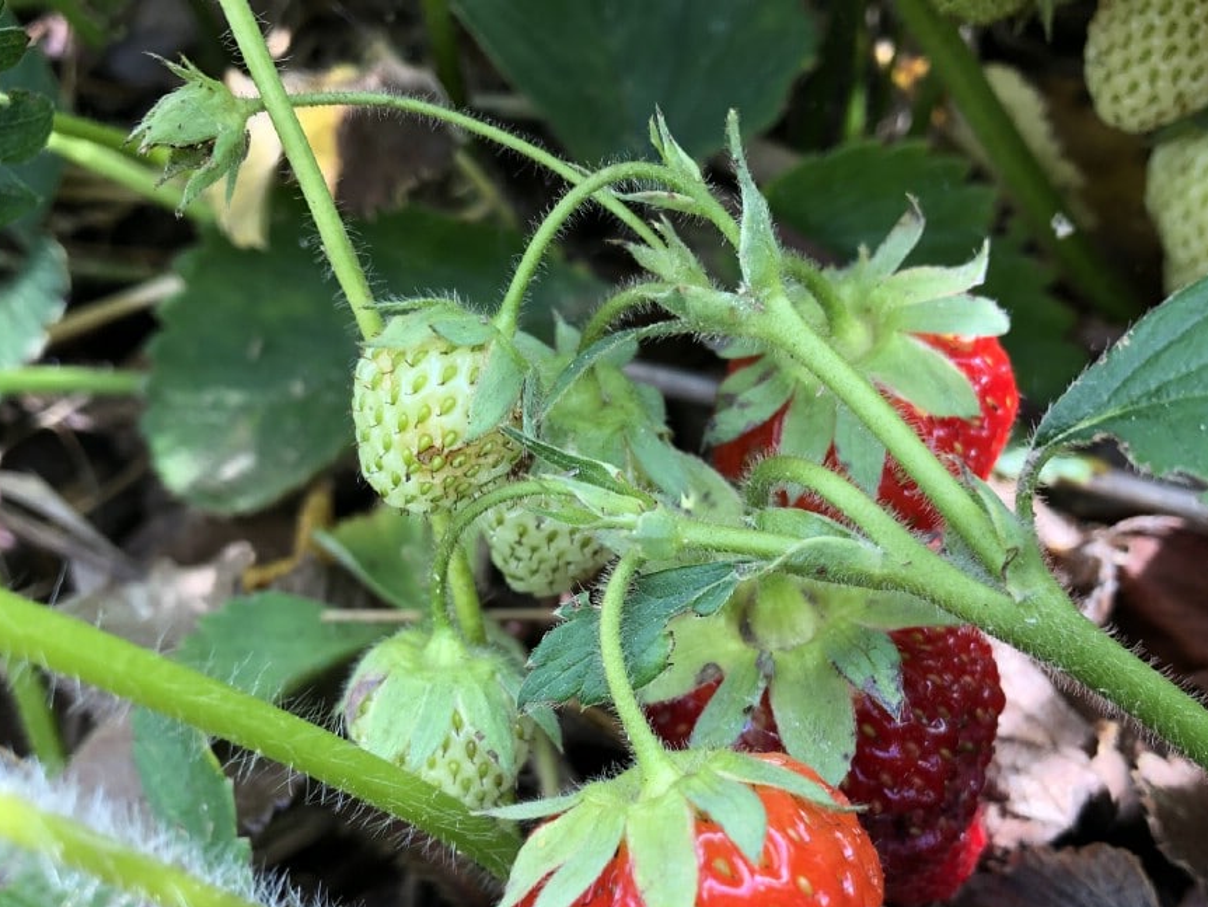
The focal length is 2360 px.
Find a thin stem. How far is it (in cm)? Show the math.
Position in the image: (481, 133)
Edges: (296, 93), (660, 241)
Size in pixels = √((660 − 296)² + (241 − 93)²) = 393 px
Actual size ≈ 3.5 cm
Depth = focal length × actual size / size in pixels = 2360 × 3.5 / 393 = 21.0 cm
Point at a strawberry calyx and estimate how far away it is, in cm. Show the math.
Position in the image: (646, 830)
Edges: (502, 893), (812, 775)
Size in pixels = √((812 − 502)² + (893 − 775)²) = 332 px
Actual size ≈ 2.6 cm
Depth = focal length × actual size / size in pixels = 2360 × 2.6 / 332 = 18.5 cm
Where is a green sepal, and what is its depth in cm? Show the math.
Position in the image: (813, 712)
Edges: (792, 649), (838, 781)
Size in pixels = √((838 − 792)² + (781 − 649)²) = 140 px
Actual size ≈ 1.2 cm
Depth = focal length × actual size / size in pixels = 2360 × 1.2 / 140 = 20.2 cm
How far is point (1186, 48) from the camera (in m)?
0.237
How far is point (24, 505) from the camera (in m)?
0.291
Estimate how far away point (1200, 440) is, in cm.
19.1
